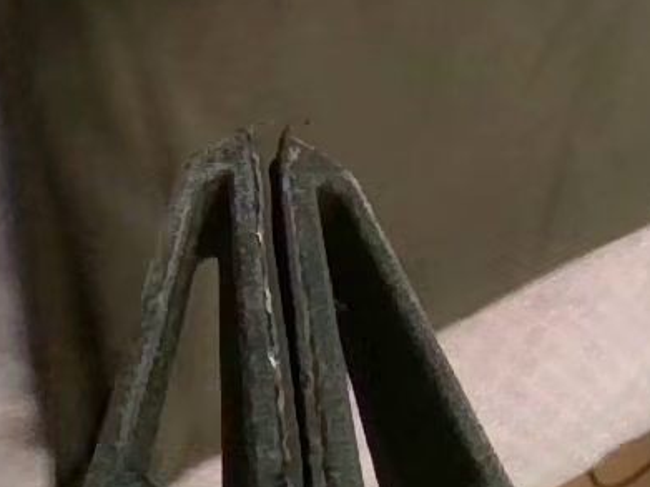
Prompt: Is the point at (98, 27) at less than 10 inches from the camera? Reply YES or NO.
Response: YES

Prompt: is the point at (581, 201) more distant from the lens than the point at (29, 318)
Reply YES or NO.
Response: YES

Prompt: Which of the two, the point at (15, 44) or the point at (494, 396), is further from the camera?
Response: point at (494, 396)

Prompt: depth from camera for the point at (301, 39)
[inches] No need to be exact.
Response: 8

